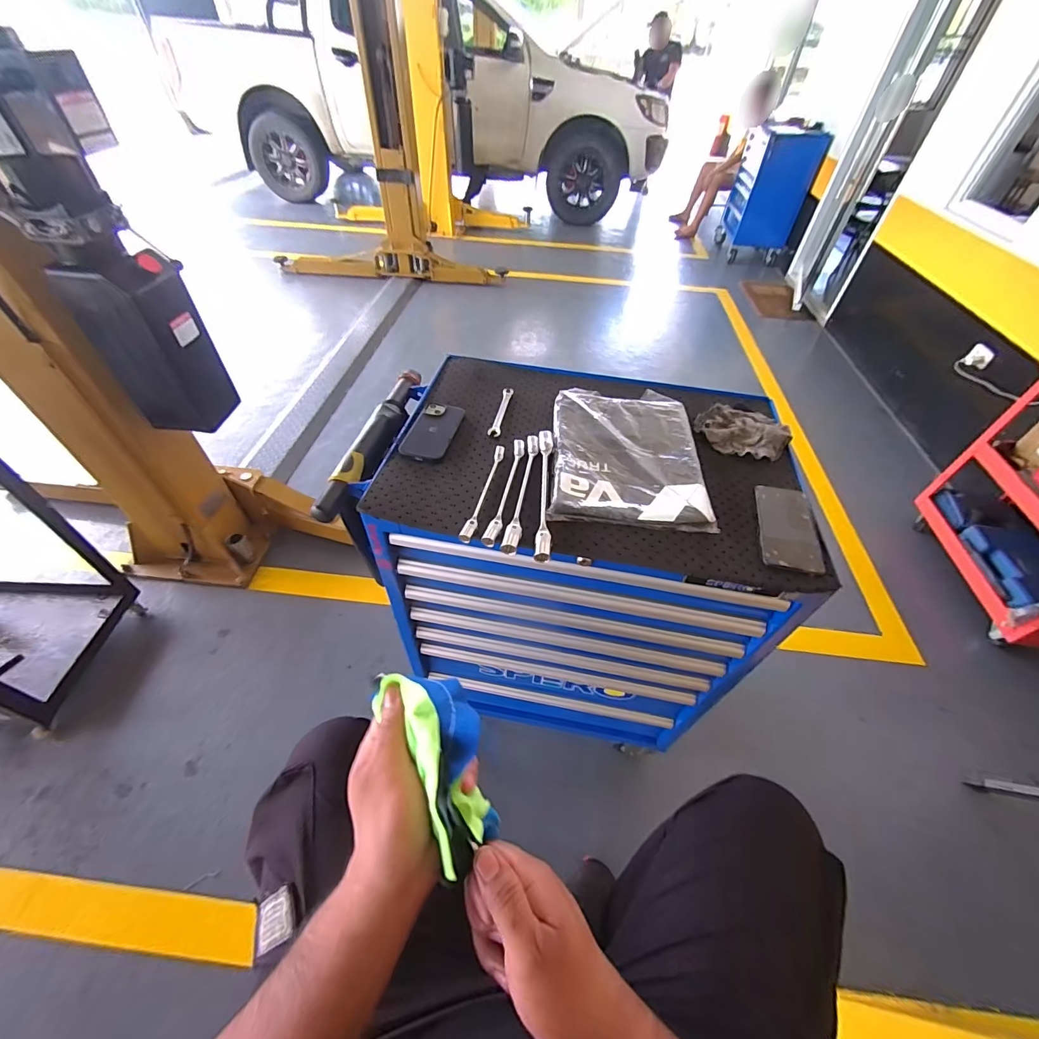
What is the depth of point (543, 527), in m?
0.658
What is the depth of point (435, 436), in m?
0.754
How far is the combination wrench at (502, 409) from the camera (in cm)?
80.9
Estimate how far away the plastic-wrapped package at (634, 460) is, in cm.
73.1
